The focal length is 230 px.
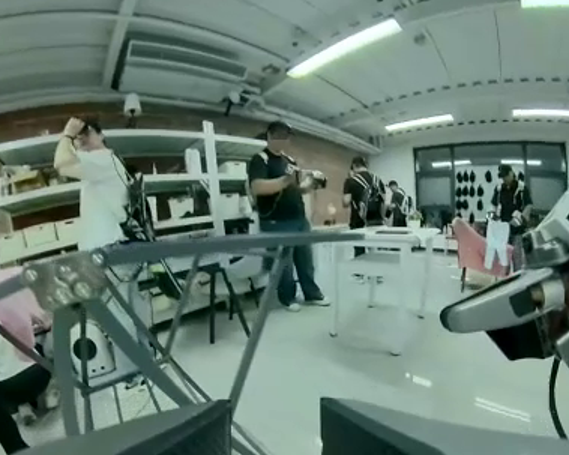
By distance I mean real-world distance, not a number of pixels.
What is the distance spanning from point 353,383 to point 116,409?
1.39 meters

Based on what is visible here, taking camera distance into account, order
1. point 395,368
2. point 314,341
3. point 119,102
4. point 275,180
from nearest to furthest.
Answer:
point 395,368
point 314,341
point 275,180
point 119,102

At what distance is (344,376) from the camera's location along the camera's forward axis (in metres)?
1.09

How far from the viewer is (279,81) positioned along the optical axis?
284.3cm

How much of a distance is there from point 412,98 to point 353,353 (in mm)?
4138

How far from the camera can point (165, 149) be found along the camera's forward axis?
2.34m

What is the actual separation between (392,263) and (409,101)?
355.4 cm

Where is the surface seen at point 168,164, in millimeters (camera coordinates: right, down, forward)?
(-1326, -785, 2547)

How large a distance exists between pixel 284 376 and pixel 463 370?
1.11 m

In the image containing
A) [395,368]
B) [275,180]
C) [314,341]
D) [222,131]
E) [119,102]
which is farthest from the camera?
[222,131]

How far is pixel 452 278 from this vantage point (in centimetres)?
274.5

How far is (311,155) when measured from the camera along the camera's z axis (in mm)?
4309

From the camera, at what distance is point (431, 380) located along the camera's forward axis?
3.086ft

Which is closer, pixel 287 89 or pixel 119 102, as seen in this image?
pixel 119 102

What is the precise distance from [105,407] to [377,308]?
231.2cm

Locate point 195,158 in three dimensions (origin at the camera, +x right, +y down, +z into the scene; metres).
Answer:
(-0.848, -0.700, 2.184)

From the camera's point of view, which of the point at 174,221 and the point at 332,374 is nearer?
the point at 332,374

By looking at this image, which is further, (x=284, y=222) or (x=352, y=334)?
(x=284, y=222)

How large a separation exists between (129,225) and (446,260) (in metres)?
4.81

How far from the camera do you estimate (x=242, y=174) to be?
8.299 feet

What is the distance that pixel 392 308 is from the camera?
76.94 inches

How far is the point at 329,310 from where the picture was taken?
6.799ft

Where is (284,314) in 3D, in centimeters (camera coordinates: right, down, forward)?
(0.1, 82.5, 204.5)
